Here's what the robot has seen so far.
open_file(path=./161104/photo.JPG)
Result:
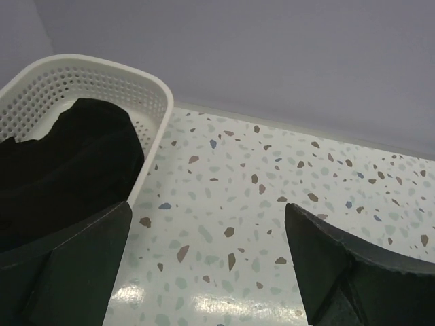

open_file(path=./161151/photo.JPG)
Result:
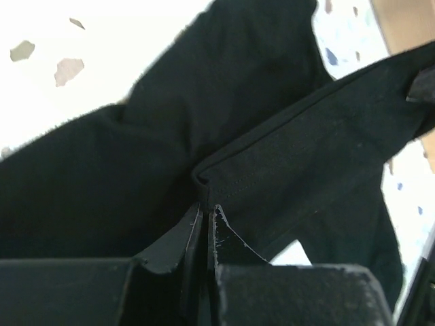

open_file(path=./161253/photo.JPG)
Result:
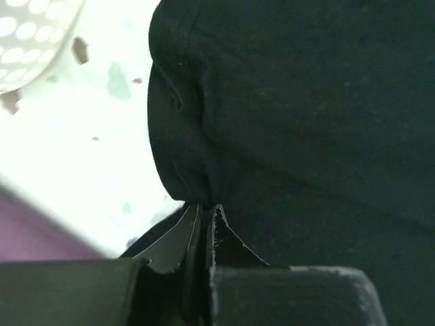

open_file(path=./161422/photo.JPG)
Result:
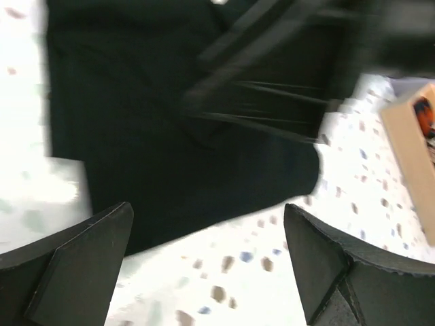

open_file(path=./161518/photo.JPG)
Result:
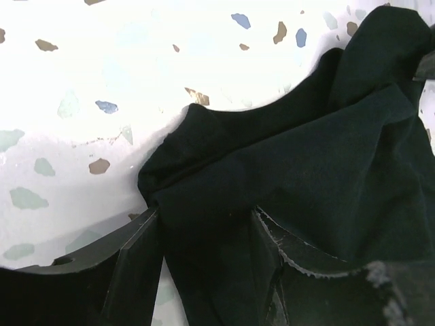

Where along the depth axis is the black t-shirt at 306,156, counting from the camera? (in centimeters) 16.7 cm
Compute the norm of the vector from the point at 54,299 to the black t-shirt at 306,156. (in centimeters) 14.8 cm
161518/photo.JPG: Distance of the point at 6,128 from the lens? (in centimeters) 11.9 cm
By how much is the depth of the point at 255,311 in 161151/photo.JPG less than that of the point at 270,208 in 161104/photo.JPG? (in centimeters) 42.5 cm
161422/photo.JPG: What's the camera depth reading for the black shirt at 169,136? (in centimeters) 24.2 cm
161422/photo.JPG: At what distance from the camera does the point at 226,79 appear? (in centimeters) 14.2 cm
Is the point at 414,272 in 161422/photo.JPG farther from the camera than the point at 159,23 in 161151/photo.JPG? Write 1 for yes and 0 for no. 0
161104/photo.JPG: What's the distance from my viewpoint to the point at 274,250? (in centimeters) 41.7 cm
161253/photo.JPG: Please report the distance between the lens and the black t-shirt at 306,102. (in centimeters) 14.4 cm
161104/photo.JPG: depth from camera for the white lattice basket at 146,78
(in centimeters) 44.9 cm
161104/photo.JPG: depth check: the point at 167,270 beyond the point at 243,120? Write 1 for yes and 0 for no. 0
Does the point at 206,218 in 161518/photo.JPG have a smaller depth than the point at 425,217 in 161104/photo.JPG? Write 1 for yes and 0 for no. 1
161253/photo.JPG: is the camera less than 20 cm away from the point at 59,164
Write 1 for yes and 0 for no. 1
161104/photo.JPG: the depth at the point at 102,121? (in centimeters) 41.4 cm
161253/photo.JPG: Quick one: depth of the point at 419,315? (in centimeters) 16.9 cm
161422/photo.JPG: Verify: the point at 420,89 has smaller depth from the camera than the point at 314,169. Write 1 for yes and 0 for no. 0
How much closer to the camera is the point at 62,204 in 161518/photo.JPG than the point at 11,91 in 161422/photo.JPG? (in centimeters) 6.9 cm
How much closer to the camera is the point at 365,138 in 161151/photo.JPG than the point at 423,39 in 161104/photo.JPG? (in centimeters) 22.3 cm
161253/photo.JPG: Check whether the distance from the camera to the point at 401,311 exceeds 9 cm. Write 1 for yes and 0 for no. 1
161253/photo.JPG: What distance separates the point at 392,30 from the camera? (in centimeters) 13.9 cm
